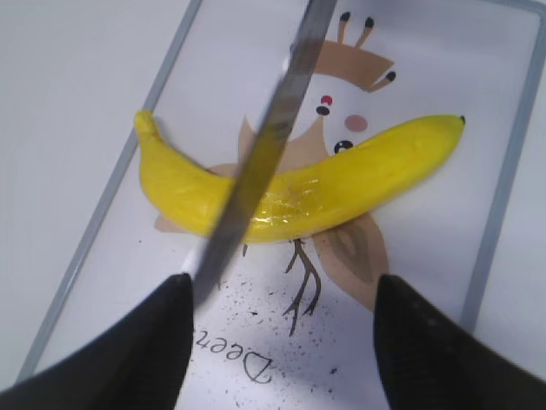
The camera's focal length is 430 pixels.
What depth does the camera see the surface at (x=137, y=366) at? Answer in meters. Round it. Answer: Around 0.08 meters.
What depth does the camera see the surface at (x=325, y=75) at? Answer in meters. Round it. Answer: Around 0.26 meters.
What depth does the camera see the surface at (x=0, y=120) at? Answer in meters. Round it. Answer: Around 0.29 meters.
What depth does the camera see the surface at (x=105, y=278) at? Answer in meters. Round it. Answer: Around 0.25 meters.
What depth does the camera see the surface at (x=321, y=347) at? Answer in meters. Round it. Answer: Around 0.23 meters.
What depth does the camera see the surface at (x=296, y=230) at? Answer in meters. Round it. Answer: Around 0.22 meters.
